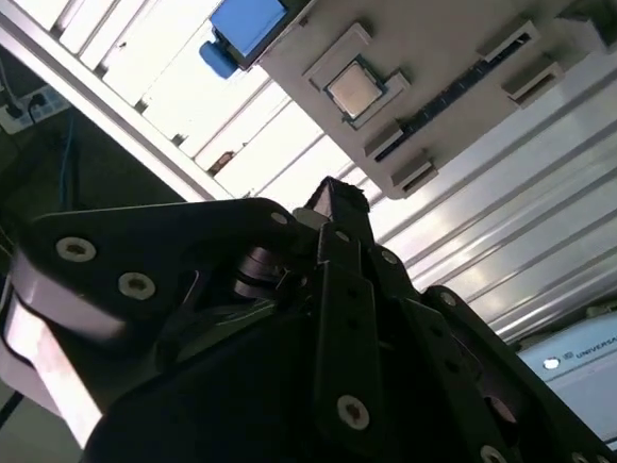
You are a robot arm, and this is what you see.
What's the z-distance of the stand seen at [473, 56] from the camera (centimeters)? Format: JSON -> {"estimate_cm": 31.6}
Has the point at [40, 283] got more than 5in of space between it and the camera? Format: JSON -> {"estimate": false}
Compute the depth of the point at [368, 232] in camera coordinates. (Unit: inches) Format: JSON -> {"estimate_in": 5.4}
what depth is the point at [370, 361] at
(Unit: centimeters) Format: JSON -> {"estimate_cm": 7.6}
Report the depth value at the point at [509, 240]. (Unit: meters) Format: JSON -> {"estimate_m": 0.406}
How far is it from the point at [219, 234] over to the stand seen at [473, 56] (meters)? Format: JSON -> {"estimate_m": 0.293}
